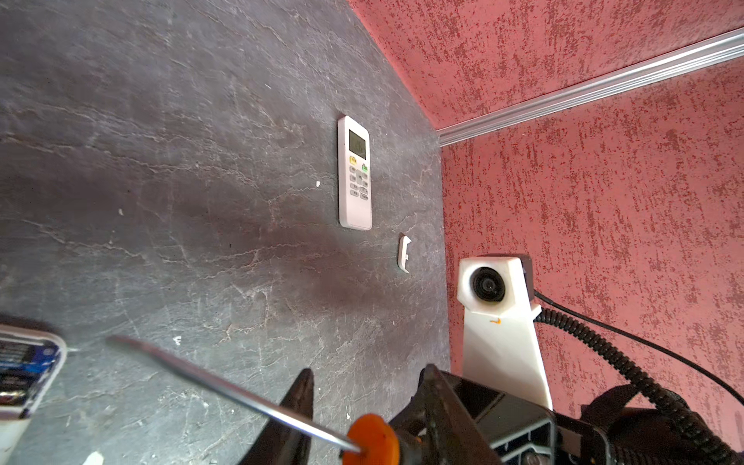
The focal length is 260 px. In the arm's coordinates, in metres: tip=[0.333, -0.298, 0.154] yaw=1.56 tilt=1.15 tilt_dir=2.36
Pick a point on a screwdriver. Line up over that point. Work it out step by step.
Screwdriver: at (372, 439)
Where the gripper would land: (179, 347)
Offset right in the picture: about -0.008 m (as if seen from straight overhead; perspective puts the point's pixel right of the landing spot)
Offset up in the picture: about -0.013 m
Picture right, in the arm's axes = (cos(yaw), sin(yaw)) = (cos(1.56), sin(1.56)) = (0.011, 1.000)
Picture up, in the arm's axes = (-sin(yaw), cos(yaw)) = (-1.000, 0.011)
Move = offset right * picture right + offset up * picture up = -0.008 * (0.011, 1.000) + (-0.013) * (-1.000, 0.011) = (0.013, -0.008) m
Target = tip + move = (0.333, -0.298) + (0.013, -0.008) = (0.346, -0.306) m
Distance to move = sqrt(0.013^2 + (-0.008)^2) = 0.015 m
Lined up before the move (within 0.02 m)? 0.015 < 0.02, so yes
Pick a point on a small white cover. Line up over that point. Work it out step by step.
Small white cover: at (404, 254)
Where the gripper would land: (179, 347)
Offset right in the picture: about 0.315 m
Offset up in the picture: about 0.098 m
Picture right, in the arm's axes = (cos(yaw), sin(yaw)) = (cos(1.56), sin(1.56)) = (0.011, 1.000)
Picture up, in the arm's axes = (-sin(yaw), cos(yaw)) = (-1.000, 0.011)
Move = offset right * picture right + offset up * picture up = 0.315 * (0.011, 1.000) + 0.098 * (-1.000, 0.011) = (-0.095, 0.316) m
Target = tip + move = (0.333, -0.298) + (-0.095, 0.316) = (0.238, 0.018) m
Distance to move = sqrt((-0.095)^2 + 0.316^2) = 0.330 m
Lined up before the move (within 0.02 m)? 0.330 >= 0.02, so no
